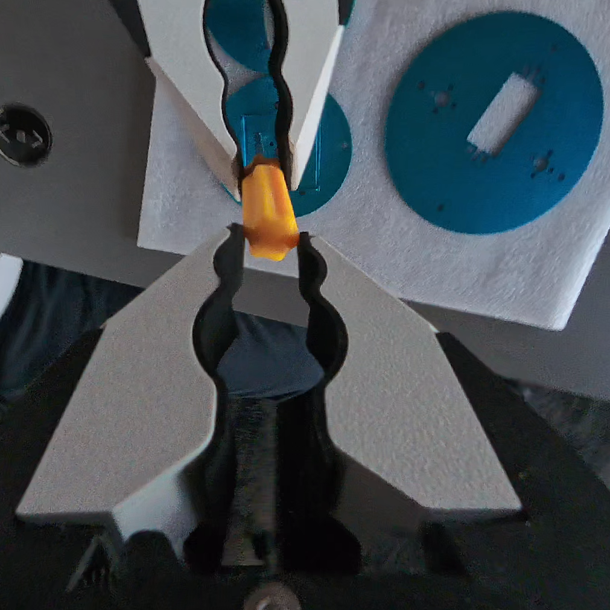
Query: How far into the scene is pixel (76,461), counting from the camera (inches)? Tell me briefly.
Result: Pixel (76,461) lies at roughly 2.8 inches from the camera.
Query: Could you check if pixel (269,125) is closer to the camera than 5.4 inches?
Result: no
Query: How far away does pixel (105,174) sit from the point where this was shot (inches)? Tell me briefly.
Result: The distance from the camera to pixel (105,174) is 11.0 inches.
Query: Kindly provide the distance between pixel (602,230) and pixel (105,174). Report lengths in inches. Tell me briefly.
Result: The vector from pixel (602,230) to pixel (105,174) has a length of 11.9 inches.
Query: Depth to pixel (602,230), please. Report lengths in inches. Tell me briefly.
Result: In this image, the depth of pixel (602,230) is roughly 12.0 inches.
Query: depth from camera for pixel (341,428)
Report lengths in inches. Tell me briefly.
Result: Pixel (341,428) sits 3.0 inches from the camera.
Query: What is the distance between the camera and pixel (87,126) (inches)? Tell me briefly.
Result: Looking through the camera, pixel (87,126) is about 10.6 inches away.
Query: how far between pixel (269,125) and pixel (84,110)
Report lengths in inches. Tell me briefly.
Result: The direct distance between pixel (269,125) and pixel (84,110) works out to 4.2 inches.
